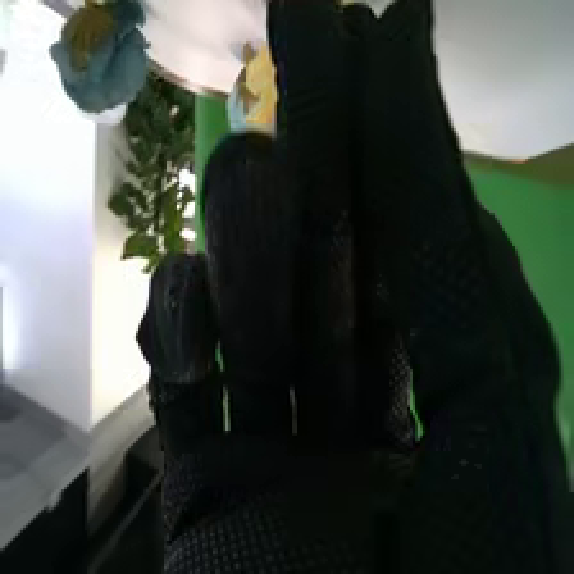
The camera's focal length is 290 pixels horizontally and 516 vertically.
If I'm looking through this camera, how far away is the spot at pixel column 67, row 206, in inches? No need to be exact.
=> Roughly 98 in from the viewpoint.
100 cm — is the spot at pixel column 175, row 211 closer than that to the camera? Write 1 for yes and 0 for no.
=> 0
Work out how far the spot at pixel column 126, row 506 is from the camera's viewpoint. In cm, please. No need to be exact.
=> 302 cm, roughly.
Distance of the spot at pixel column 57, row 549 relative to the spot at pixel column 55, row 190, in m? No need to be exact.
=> Around 1.73 m.
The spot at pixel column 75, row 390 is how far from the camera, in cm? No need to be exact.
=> Close to 268 cm.
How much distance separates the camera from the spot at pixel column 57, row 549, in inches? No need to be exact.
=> 96 in or so.
